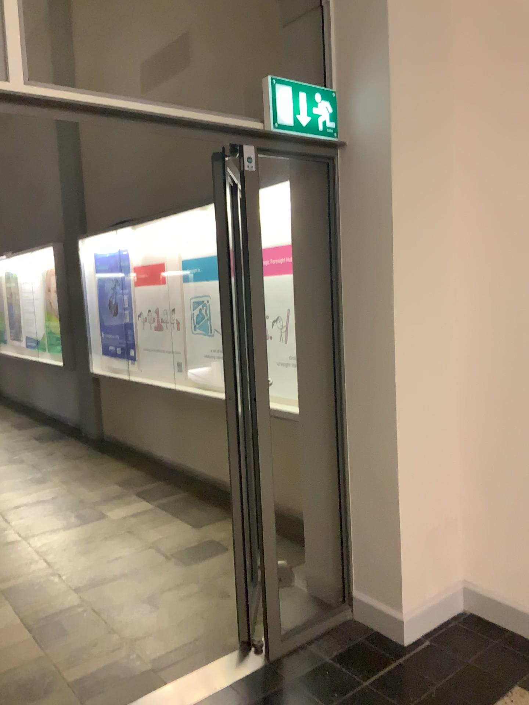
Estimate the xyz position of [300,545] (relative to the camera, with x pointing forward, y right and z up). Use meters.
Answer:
(2.99, 0.19, -1.02)

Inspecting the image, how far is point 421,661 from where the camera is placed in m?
2.40

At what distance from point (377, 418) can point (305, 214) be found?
0.99 meters

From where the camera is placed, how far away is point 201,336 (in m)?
4.55

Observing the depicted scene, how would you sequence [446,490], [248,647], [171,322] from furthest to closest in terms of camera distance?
[171,322] → [446,490] → [248,647]

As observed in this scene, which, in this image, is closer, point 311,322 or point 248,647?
point 248,647

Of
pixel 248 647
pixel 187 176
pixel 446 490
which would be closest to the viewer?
pixel 248 647

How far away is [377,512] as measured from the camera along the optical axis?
2.60 m

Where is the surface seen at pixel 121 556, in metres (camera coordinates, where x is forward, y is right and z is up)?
(3.52, -0.85, -1.27)

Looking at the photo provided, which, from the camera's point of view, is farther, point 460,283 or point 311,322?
point 311,322

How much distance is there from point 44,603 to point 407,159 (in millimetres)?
2774

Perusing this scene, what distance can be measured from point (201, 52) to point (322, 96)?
2.27 m

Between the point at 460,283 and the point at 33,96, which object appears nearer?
the point at 33,96

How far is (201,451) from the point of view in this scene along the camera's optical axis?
4891 mm

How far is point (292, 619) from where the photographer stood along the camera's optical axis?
2672 mm

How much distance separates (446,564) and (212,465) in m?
2.44

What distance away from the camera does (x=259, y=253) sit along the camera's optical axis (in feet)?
8.66

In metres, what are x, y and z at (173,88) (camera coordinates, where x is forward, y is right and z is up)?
(4.61, -0.70, 2.01)

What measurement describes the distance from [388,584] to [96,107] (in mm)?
2232

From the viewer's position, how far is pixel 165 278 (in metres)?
4.86

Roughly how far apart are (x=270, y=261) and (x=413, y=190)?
4.80 feet

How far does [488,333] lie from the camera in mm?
2574

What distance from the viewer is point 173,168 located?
4770mm
